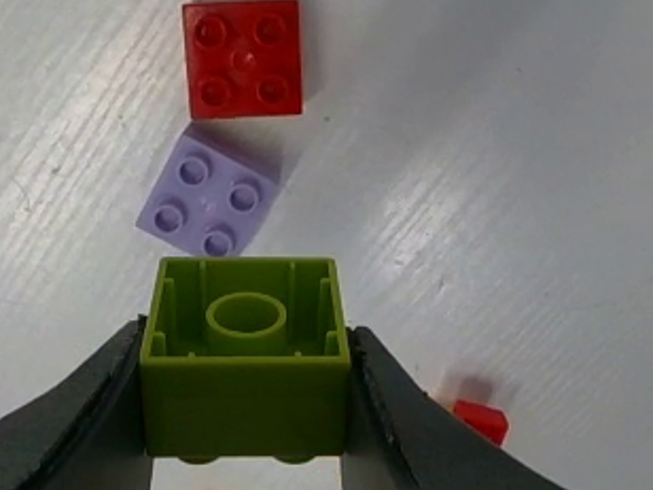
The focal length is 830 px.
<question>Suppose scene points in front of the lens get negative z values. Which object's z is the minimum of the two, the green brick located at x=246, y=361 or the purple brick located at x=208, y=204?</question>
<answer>The purple brick.</answer>
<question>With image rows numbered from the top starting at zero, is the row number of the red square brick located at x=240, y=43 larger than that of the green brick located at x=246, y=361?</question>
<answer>No.</answer>
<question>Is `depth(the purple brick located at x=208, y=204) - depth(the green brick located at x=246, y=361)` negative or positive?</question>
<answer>Positive.</answer>
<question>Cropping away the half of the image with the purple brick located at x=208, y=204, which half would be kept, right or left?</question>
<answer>Right.</answer>
